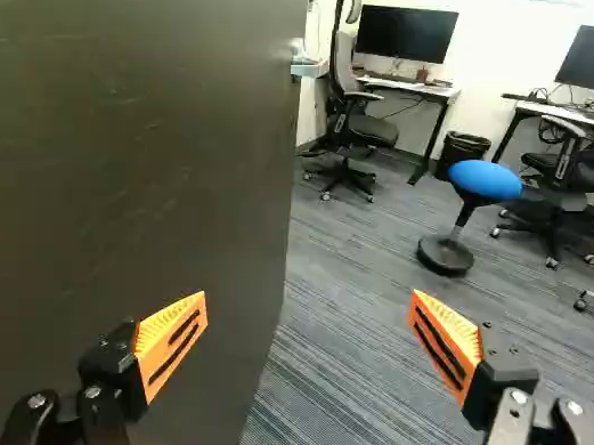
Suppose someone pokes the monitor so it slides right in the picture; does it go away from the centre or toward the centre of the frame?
Away from the centre

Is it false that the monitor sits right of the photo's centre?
No

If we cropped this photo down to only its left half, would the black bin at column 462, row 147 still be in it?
No

